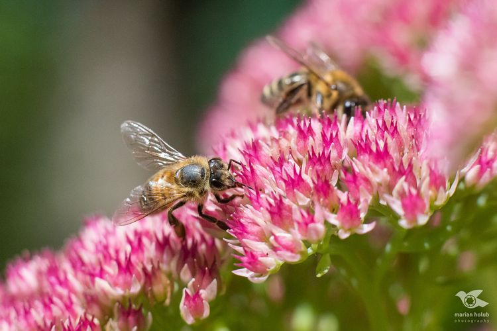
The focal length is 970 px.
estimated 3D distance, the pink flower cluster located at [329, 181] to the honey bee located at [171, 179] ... 0.026 m.
